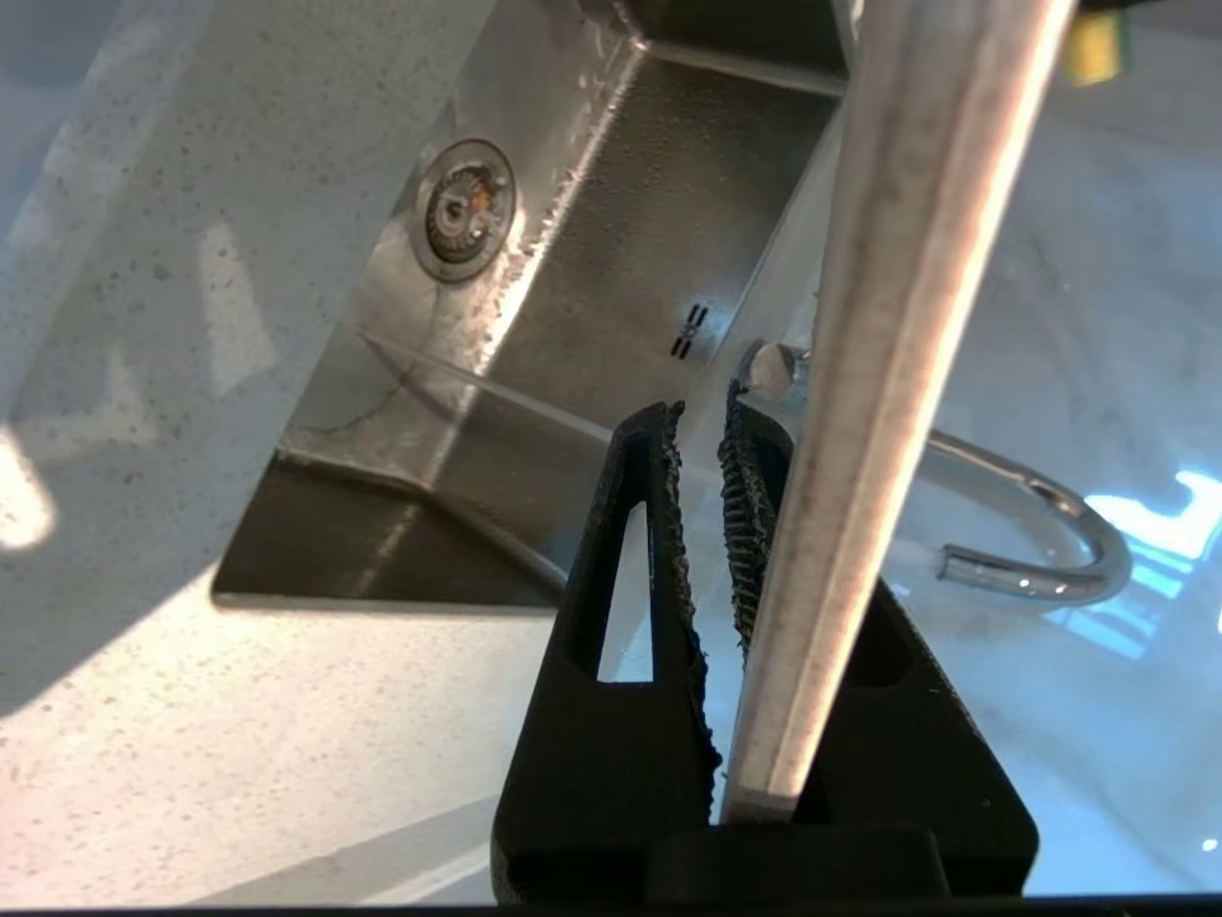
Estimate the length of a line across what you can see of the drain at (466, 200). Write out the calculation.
True size ≈ 11.4 cm
Endpoints: (440, 280), (486, 142)
Apparent size = sqrt((486 - 440)^2 + (280 - 142)^2) = 145 px
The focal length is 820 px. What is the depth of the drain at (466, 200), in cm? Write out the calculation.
Depth = focal length * true size / apparent size = 820 * 11.4 / 145 = 64.5 cm
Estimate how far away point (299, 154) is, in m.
0.267
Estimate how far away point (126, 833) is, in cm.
33.6
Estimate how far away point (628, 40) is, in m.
0.743
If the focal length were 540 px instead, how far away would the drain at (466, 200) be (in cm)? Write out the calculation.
Depth = focal length * true size / apparent size = 540 * 11.4 / 145 = 42.5 cm
